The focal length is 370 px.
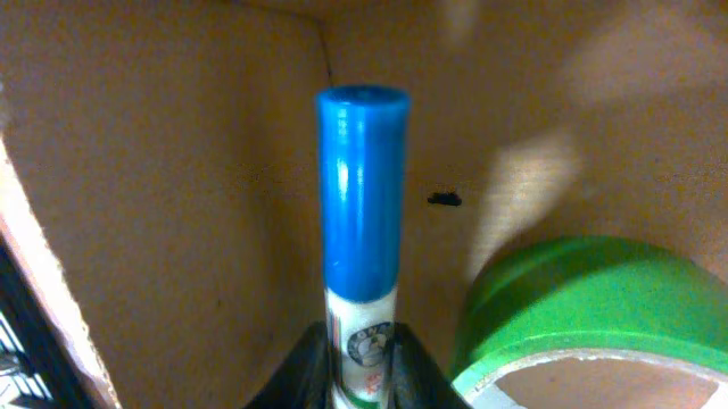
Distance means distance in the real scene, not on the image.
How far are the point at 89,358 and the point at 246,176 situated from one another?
29.2cm

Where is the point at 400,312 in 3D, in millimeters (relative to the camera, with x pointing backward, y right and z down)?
(-157, 17, 47)

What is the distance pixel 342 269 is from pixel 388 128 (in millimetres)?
30

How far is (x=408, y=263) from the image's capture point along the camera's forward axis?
0.15 m

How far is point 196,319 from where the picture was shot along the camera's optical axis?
7.5 cm

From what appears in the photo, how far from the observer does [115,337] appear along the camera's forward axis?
0.06m

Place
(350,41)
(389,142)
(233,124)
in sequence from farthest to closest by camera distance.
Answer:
(350,41) > (233,124) > (389,142)

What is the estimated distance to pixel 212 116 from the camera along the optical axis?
0.08 metres

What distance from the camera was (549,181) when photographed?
0.389 ft

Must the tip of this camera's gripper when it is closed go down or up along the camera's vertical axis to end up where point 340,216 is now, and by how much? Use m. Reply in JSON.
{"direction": "up", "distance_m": 0.032}

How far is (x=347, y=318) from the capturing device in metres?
0.08

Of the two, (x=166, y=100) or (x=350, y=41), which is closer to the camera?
(x=166, y=100)

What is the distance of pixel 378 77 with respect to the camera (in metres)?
0.13

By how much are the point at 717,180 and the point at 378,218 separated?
10.3cm

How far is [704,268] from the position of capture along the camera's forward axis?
0.358 ft

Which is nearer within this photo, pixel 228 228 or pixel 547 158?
pixel 228 228

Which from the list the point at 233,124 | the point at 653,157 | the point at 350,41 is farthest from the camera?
the point at 350,41

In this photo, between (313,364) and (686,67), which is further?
(686,67)

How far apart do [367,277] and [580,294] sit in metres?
0.06

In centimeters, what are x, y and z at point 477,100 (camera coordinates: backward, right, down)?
(-11.8, 3.7, -3.3)

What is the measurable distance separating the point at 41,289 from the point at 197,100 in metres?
0.30

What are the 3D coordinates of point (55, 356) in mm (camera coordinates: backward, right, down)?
(-295, -247, 124)

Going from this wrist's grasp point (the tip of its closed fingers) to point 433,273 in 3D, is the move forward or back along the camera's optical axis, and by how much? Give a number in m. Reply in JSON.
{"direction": "forward", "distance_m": 0.050}

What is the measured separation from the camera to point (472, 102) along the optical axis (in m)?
0.12

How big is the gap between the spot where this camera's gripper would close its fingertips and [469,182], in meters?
0.07

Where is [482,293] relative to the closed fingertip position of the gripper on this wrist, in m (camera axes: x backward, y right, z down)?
(-0.032, 0.042, -0.004)

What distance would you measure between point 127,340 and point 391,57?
0.11m
